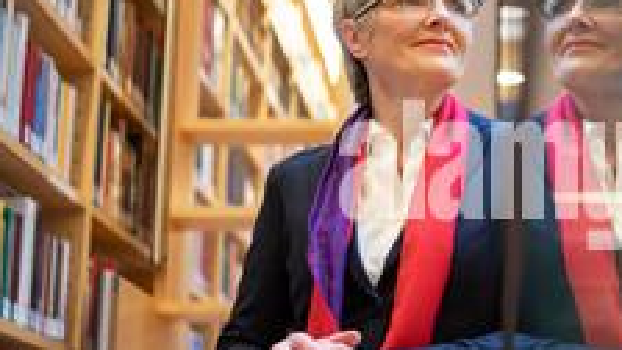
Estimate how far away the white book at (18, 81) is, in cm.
243.0
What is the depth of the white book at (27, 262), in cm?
245.9
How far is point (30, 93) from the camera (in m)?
2.49
